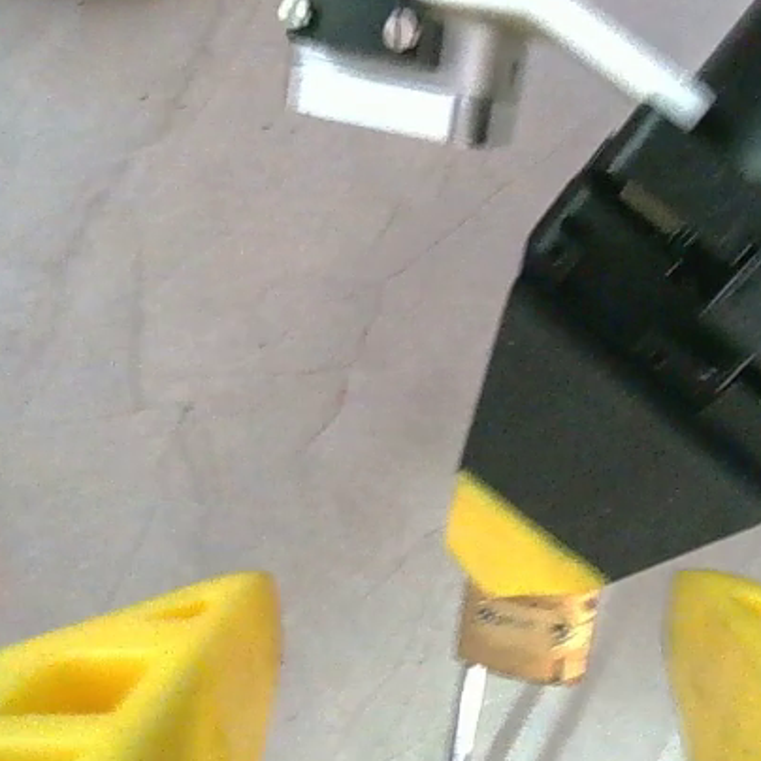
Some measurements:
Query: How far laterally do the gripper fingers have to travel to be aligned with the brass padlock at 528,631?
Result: right: 0.5 inches
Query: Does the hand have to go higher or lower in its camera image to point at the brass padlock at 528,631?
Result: down
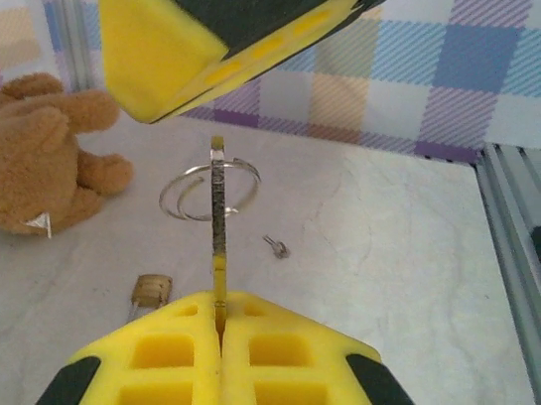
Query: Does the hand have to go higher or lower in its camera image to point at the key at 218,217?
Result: up
